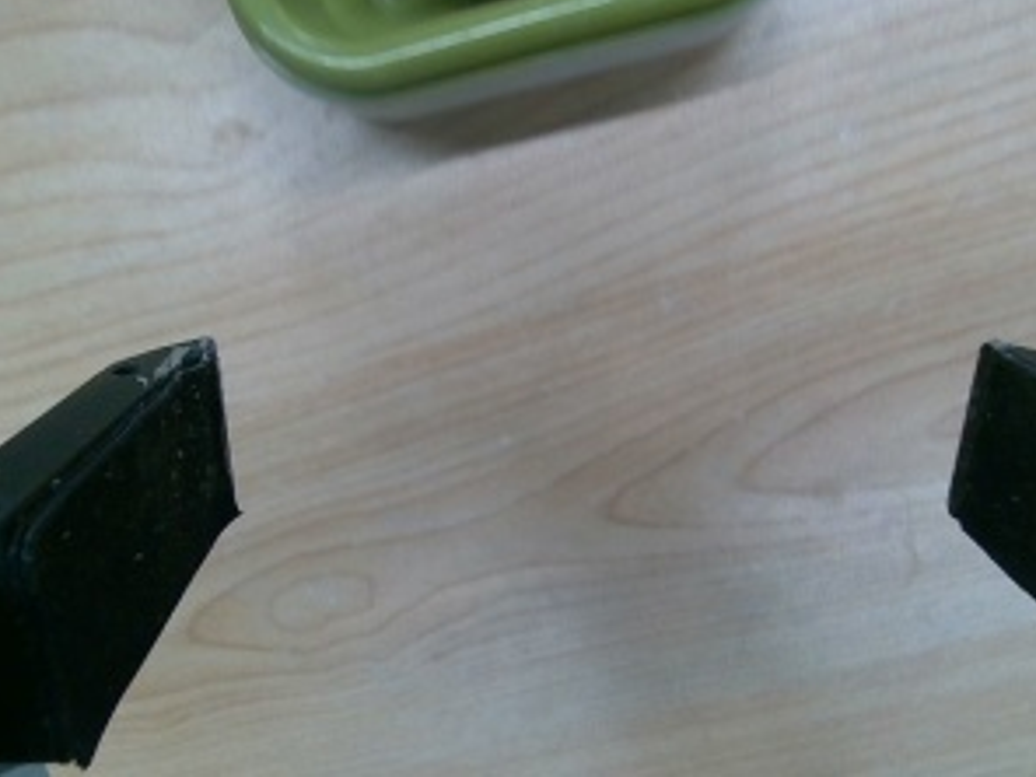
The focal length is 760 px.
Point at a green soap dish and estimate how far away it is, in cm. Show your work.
Position in the image: (404, 50)
Edge pixels: (243, 28), (726, 28)
Span in pixels = 726 - 243 = 483 px
True span: about 7.5 cm
Depth = focal length * true span / span in pixels = 760 * 7.5 / 483 = 11.8 cm
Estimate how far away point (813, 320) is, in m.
0.149
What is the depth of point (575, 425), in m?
0.156
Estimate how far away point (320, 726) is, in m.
0.173
